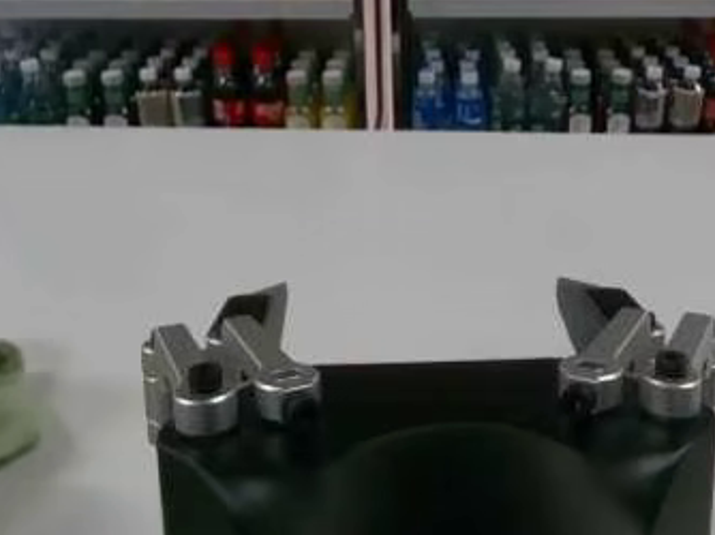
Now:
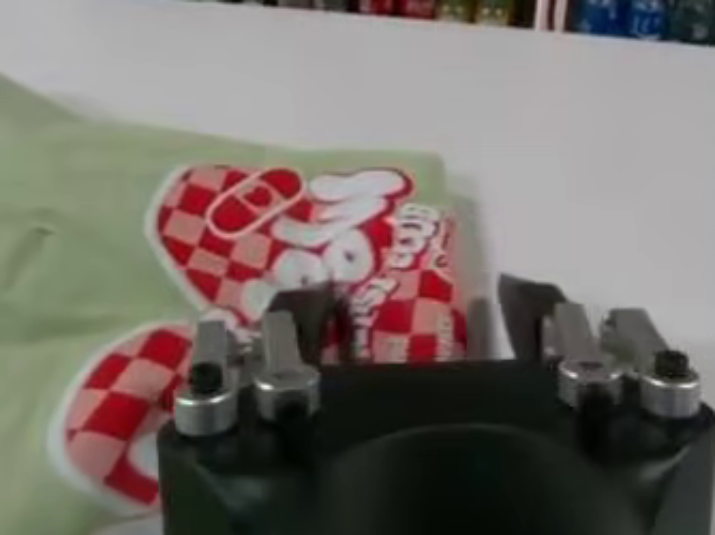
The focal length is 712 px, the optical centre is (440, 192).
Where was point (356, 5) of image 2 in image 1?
[211, 112]
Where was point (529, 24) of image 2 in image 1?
[364, 122]
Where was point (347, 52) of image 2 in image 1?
[96, 156]
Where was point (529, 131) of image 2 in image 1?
[209, 201]
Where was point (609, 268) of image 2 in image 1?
[217, 284]
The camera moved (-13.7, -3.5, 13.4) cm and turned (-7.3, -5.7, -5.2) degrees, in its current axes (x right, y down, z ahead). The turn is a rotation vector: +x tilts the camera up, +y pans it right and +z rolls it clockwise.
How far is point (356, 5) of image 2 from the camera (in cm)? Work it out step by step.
In image 1: (211, 112)
Lens distortion: small
Without the rotation = (211, 112) rotated by (7.3, 5.7, 5.2) degrees = (295, 4)
Parallax in x = 295 − 356 = -61 px
Pixels from centre = 295 − 440 = -145 px
Depth = (focal length × move right − pixels from centre × move ahead) / parallax = (712 × (-13.7) − (-145) × 13.4) / (-61) = (-9754.4 − (-1943)) / (-61) = -7811.4 / (-61) = 128.1 cm
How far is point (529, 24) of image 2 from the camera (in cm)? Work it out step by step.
In image 1: (364, 122)
Lens distortion: small
Without the rotation = (364, 122) rotated by (7.3, 5.7, 5.2) degrees = (445, 26)
Parallax in x = 445 − 529 = -84 px
Pixels from centre = 445 − 440 = 5 px
Depth = (focal length × move right − pixels from centre × move ahead) / parallax = (712 × (-13.7) − 5 × 13.4) / (-84) = (-9754.4 − 67) / (-84) = -9821.4 / (-84) = 116.9 cm
